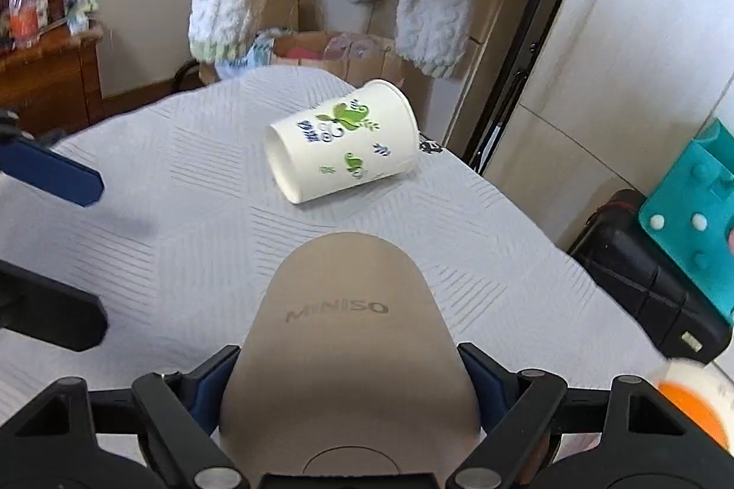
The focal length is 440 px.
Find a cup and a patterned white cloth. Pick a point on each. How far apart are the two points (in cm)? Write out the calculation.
Cup: pixel (359, 138), depth ≈ 25.4 cm
Patterned white cloth: pixel (185, 239), depth ≈ 24.9 cm
Offset in the image plane ≈ 11.9 cm
Depth offset = 25.4 − 24.9 = 0.5 cm
Distance = √(offset in the image plane² + depth offset²) = √(11.9² + 0.5²) = 11.9 cm
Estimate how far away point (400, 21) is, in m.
0.864
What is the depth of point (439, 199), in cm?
31.1
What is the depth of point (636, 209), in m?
0.661
